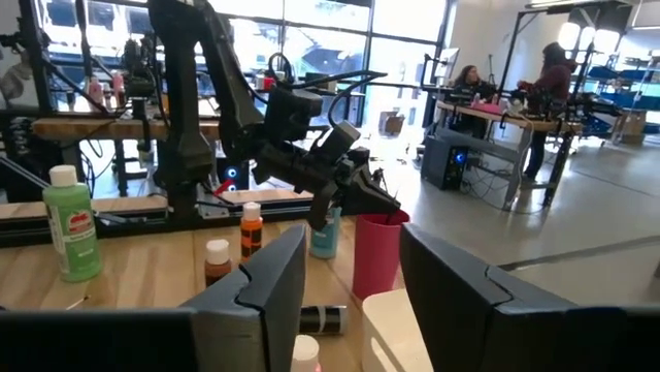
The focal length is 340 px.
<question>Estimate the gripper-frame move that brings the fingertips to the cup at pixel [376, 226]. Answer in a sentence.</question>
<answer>In the gripper's own frame, the offset from the fingertips to the cup at pixel [376, 226] is 0.053 meters to the right, 0.155 meters down and 0.300 meters forward.</answer>
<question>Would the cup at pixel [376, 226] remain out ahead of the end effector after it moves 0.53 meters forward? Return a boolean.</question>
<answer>false</answer>
